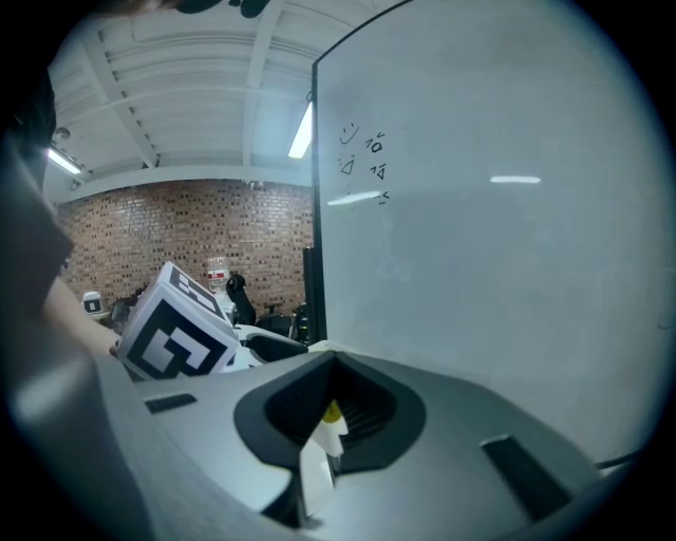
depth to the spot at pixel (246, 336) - 16.5 centimeters
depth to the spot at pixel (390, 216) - 17.9 centimeters
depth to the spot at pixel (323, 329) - 27.3 centimeters
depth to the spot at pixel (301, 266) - 239.6 centimeters
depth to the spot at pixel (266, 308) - 214.0 centimeters
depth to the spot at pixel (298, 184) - 237.1 centimeters
